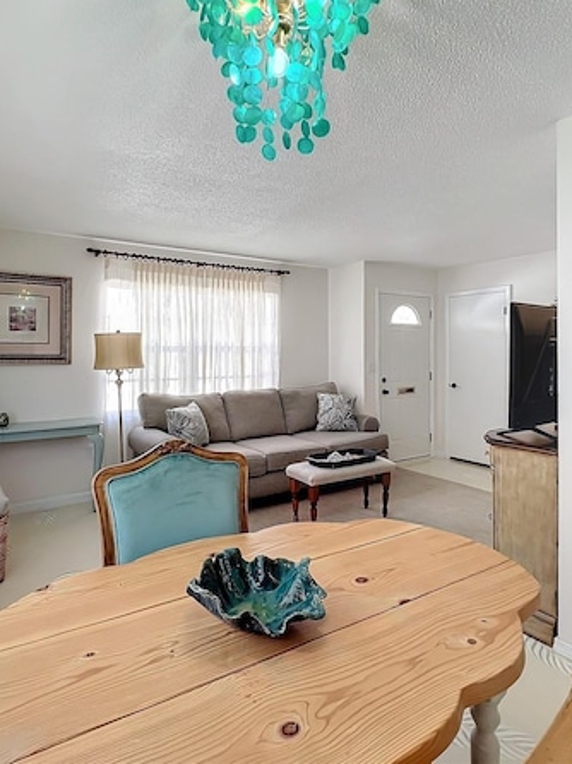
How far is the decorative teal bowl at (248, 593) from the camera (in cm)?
106.8
